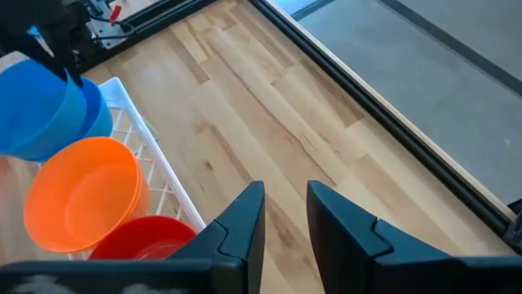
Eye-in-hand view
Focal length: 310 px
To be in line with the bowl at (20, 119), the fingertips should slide 12 in left.
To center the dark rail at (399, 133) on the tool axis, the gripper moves 8 in right and 4 in down.
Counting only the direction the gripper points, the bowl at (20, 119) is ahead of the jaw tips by 10 in.
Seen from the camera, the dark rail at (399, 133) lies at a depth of 19 in.
